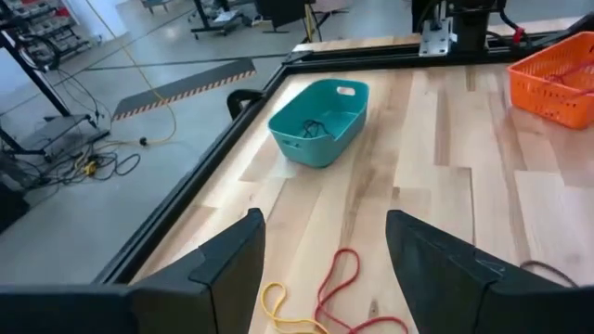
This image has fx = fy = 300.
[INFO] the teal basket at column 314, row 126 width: 16 cm
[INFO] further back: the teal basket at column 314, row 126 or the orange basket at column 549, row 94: the teal basket
